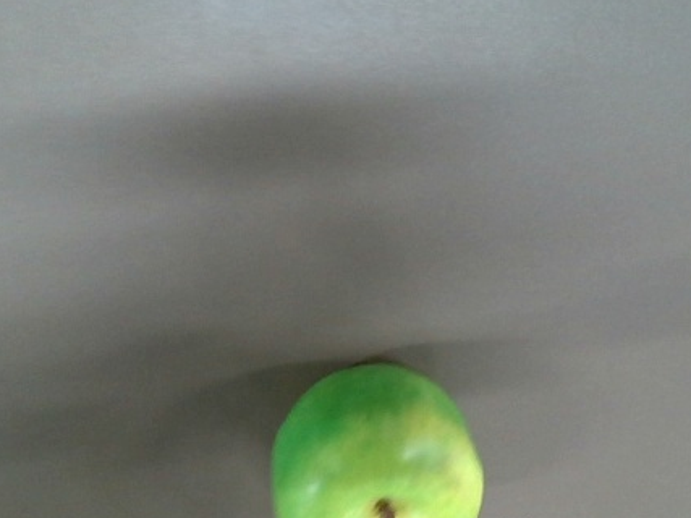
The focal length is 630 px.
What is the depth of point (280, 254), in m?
0.253
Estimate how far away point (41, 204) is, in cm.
24.1
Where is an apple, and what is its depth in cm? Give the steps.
Position in the image: (376, 467)
Edge pixels: (276, 511), (470, 439)
Apparent size = √((470 - 276)² + (511 - 439)²) = 207 px
Actual size ≈ 7.8 cm
Distance = focal length · actual size / apparent size = 630 · 7.8 / 207 = 23.7 cm
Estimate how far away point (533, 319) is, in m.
0.270
